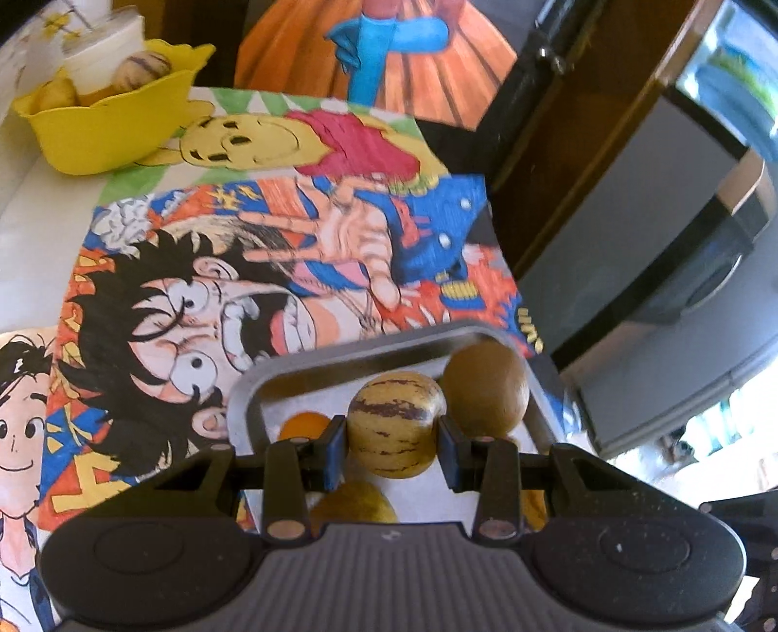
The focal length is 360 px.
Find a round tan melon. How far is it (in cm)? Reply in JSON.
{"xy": [393, 413], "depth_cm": 12.8}
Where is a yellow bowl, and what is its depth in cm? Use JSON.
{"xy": [133, 113], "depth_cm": 19.2}
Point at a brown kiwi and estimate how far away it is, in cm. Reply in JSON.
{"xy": [485, 385], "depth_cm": 19.3}
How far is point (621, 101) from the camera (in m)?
0.51
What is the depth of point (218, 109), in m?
0.34
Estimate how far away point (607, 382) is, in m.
0.97
